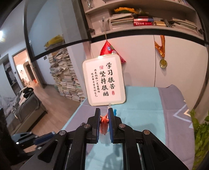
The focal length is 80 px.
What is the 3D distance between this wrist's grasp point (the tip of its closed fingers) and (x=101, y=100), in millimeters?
273

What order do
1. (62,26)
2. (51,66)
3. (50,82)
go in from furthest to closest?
(50,82), (51,66), (62,26)

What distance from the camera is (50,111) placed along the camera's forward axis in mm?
1273

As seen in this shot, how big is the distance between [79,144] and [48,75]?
2.85m

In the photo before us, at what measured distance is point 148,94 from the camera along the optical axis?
1.269ft

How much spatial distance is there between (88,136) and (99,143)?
0.23 metres

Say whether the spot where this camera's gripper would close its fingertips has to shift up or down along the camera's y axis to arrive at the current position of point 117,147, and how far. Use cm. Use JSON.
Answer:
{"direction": "down", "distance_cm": 15.9}

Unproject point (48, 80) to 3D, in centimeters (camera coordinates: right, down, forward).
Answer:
(-197.4, -31.6, 238.8)

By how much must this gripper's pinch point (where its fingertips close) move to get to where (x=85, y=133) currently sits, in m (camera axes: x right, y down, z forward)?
(-0.019, 0.006, -0.062)

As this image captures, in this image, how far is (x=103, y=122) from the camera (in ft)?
0.35

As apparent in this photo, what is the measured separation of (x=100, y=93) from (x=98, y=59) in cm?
16.8

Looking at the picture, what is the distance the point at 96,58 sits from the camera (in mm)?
373

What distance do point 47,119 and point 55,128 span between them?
13.32 inches

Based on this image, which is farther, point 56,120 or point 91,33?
point 56,120

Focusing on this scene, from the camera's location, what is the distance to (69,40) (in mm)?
595

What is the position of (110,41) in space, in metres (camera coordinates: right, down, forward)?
(0.052, -0.357, 0.534)

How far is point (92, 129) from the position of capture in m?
0.07

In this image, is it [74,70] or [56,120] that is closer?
[74,70]

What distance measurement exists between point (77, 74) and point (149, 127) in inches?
31.99

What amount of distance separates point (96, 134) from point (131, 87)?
45.3cm

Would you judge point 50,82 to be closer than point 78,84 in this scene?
No

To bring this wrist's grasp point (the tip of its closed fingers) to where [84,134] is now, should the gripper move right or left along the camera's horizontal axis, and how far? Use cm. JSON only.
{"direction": "left", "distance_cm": 1.9}

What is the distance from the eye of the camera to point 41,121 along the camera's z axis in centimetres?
107.6

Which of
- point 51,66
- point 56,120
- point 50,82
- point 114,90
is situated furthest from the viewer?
point 50,82

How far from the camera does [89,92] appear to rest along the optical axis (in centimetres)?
40.7

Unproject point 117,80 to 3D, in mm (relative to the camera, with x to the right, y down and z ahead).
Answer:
(62, -42, 370)

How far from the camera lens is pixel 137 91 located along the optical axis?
436 millimetres
